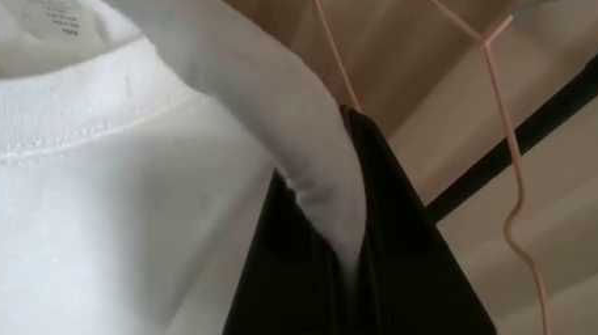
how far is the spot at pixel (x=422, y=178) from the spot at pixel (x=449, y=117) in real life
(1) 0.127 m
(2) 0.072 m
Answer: 1
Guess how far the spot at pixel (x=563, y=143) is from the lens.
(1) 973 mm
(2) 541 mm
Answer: 2
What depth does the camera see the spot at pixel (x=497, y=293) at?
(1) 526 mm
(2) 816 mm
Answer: 2
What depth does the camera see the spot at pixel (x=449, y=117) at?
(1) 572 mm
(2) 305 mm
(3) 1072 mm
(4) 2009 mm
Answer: 1
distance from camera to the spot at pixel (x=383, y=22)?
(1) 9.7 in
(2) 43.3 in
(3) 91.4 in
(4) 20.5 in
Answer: 4
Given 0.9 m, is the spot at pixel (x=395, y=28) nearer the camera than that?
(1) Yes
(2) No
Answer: 1
